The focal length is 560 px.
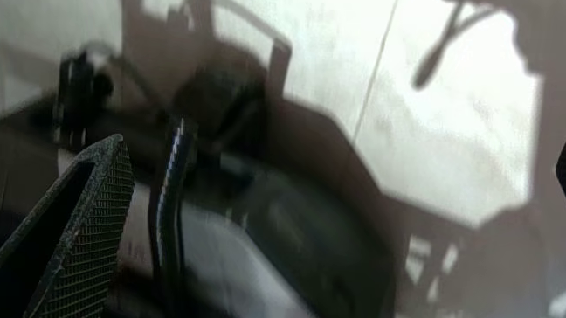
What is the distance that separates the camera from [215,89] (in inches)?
22.28

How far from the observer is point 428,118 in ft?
1.92

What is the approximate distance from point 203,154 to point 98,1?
31.4 cm

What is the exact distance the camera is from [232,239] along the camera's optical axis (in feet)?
1.39

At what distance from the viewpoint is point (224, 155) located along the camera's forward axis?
0.49 m

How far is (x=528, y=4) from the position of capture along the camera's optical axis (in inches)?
19.45

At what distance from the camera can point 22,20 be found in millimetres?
762

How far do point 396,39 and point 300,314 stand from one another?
28.6 cm

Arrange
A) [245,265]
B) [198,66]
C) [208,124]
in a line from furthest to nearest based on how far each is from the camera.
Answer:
[198,66] → [208,124] → [245,265]

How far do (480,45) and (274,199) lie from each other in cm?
24.9

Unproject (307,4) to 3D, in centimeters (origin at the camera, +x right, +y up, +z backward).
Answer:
(2.5, 15.7, -58.0)

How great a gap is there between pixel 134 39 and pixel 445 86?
37.6 cm

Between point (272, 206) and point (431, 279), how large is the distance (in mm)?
329

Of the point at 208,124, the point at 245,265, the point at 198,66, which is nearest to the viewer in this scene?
the point at 245,265

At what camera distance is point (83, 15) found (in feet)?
2.33

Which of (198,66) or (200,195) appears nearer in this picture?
(200,195)

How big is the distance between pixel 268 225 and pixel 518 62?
0.932 feet

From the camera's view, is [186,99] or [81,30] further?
[81,30]

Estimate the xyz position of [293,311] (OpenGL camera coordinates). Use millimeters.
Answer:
(7, -121, -442)

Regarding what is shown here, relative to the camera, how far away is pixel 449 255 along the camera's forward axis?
2.175ft

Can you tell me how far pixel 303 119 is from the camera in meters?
0.65

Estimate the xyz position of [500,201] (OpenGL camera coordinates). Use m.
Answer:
(0.234, -0.046, -0.599)

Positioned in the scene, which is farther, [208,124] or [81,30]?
[81,30]
